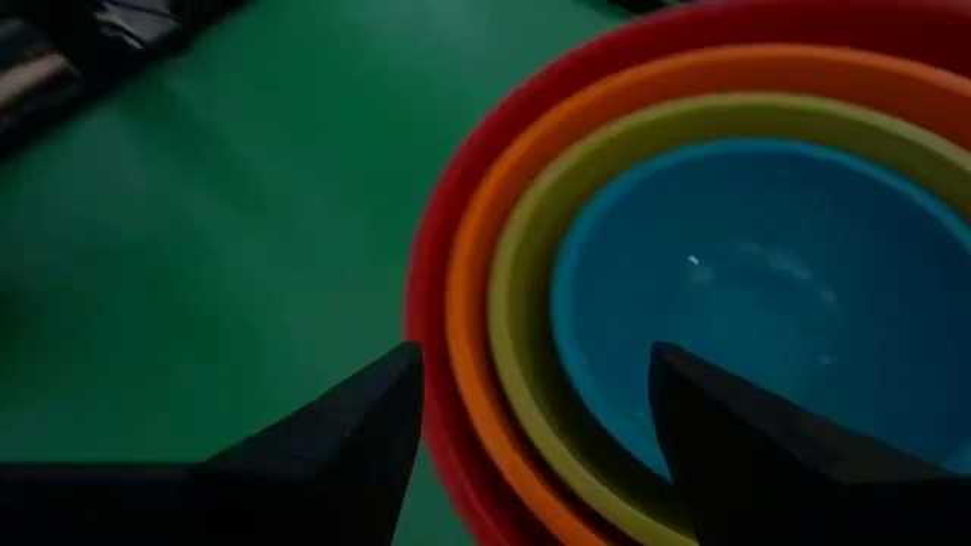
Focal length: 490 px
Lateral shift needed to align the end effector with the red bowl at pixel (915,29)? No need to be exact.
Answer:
Estimate: 15 centimetres to the right.
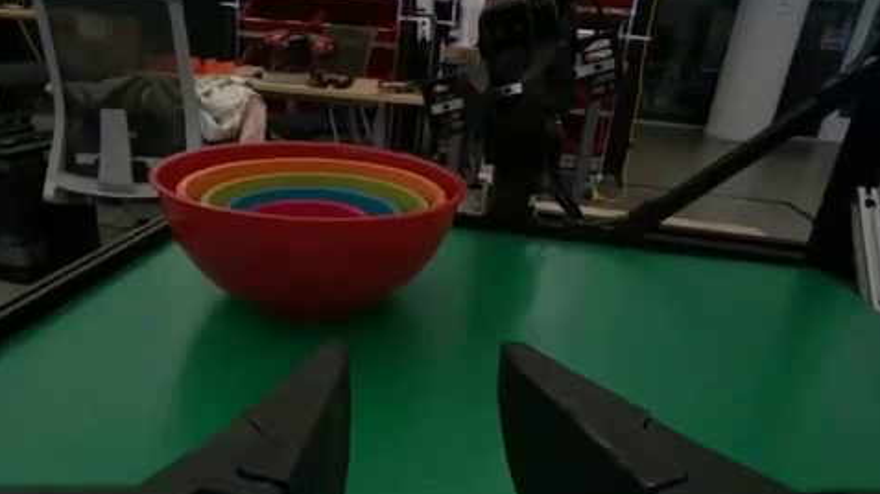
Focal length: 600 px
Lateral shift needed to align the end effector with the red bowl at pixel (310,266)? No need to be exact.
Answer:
Estimate: 6 centimetres to the left.
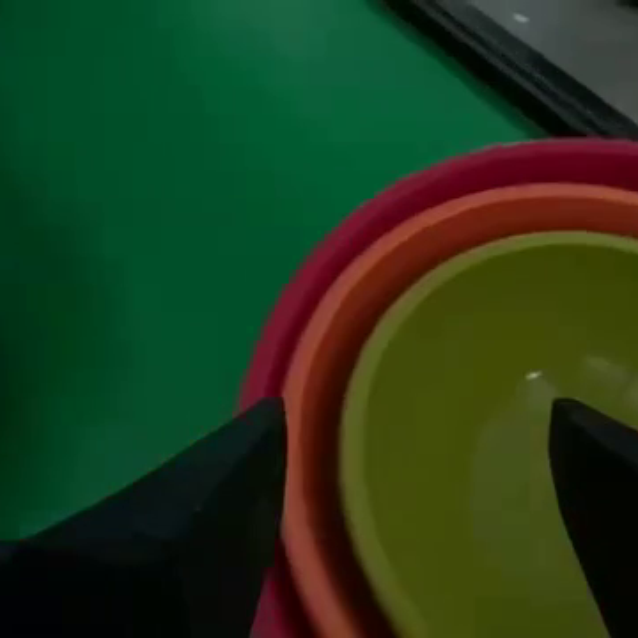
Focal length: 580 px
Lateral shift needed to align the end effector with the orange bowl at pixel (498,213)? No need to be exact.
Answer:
Estimate: 5 centimetres to the right.
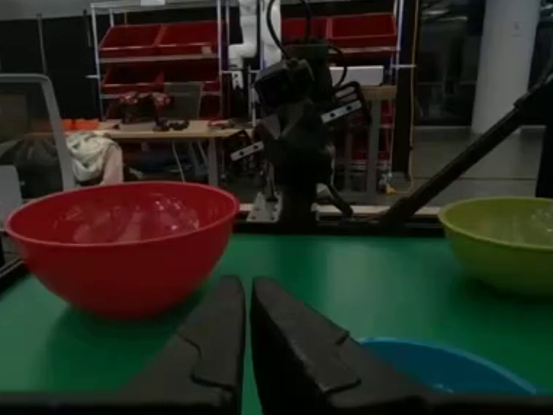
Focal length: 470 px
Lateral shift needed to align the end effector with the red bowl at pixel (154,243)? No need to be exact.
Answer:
Estimate: 6 centimetres to the left.
